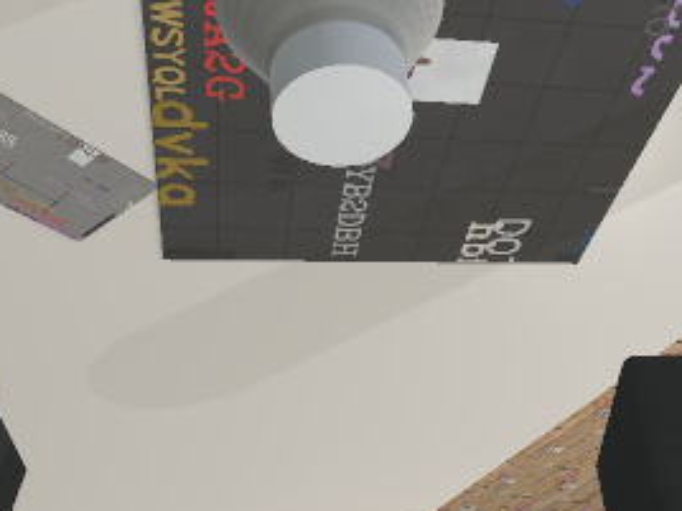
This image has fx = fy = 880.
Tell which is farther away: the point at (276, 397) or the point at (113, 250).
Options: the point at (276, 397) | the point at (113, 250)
the point at (276, 397)
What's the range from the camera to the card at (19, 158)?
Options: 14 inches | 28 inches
14 inches
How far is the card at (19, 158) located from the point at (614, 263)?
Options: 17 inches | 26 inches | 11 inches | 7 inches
11 inches
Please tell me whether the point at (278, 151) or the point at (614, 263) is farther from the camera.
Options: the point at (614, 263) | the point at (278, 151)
the point at (614, 263)
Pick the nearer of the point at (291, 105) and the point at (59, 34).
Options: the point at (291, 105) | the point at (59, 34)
the point at (291, 105)
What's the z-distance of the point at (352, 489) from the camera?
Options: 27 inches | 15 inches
27 inches
